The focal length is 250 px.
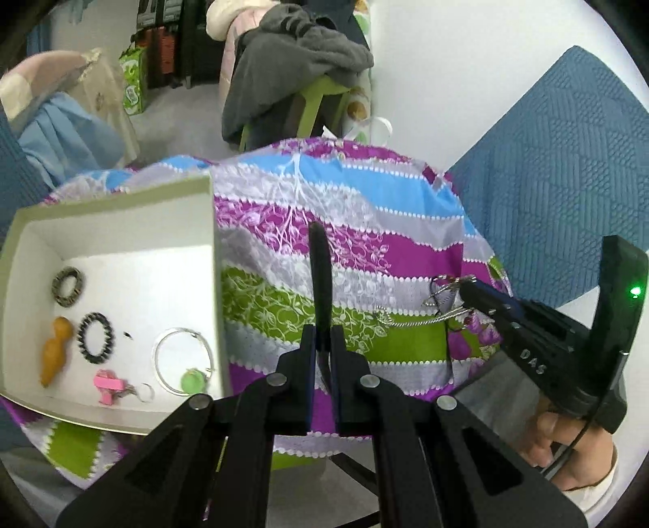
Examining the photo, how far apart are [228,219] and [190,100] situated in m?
1.253

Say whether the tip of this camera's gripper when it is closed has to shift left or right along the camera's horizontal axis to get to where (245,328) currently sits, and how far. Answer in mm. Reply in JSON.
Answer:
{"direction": "left", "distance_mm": 72}

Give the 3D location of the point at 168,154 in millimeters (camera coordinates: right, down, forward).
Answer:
(-616, -453, 787)

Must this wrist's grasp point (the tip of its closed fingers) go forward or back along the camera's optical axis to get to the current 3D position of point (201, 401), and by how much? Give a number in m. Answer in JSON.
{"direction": "back", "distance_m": 0.067}

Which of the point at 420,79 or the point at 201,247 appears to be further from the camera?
the point at 420,79

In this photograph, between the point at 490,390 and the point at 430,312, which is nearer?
the point at 490,390

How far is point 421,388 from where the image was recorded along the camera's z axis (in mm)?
254

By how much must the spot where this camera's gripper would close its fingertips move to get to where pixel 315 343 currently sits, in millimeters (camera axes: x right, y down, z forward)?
(-2, -2, -27)

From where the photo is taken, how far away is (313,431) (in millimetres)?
201

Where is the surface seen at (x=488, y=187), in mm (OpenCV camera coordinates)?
(315, -151, 374)

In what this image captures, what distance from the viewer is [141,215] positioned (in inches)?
6.74

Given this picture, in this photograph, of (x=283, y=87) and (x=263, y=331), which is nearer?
(x=263, y=331)

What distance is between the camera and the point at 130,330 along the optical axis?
0.636 ft

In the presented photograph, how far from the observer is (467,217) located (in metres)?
0.420

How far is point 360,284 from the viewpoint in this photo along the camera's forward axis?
297 mm

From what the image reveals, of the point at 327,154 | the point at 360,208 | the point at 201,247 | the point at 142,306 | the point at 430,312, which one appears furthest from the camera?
the point at 327,154

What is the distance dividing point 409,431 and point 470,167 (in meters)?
0.501

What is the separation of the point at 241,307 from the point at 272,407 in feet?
0.567

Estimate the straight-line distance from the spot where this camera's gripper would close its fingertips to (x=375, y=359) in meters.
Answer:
0.157

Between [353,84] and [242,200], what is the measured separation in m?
0.518

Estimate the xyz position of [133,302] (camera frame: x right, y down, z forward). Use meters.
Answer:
(-0.198, 0.037, 0.206)

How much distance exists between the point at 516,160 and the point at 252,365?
0.507 m

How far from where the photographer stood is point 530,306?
153 mm

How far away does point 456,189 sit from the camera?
1.426 feet

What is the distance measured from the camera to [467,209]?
423 millimetres

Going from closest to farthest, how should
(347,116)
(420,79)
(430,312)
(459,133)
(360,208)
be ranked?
(430,312) < (360,208) < (459,133) < (420,79) < (347,116)

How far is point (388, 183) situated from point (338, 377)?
1.141 ft
